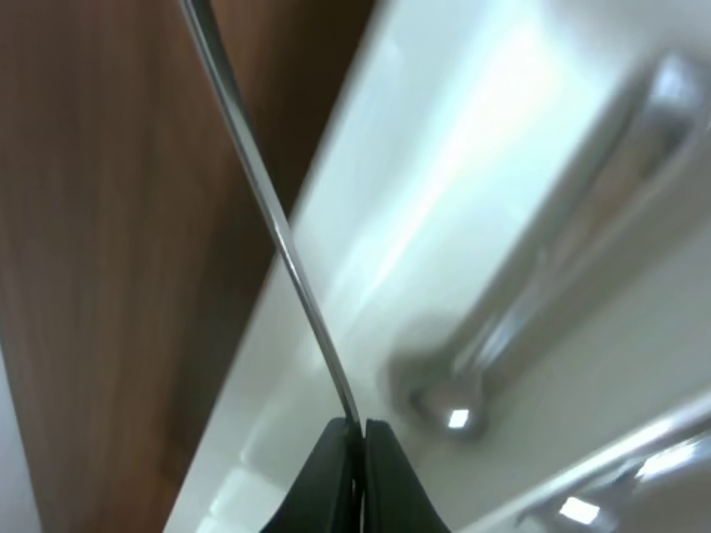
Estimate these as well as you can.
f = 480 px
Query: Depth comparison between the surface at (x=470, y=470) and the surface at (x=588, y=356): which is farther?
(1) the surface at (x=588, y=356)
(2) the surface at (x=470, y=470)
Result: 2
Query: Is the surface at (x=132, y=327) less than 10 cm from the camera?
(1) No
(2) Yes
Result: 1
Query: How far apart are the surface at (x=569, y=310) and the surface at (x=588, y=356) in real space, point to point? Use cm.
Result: 2 cm
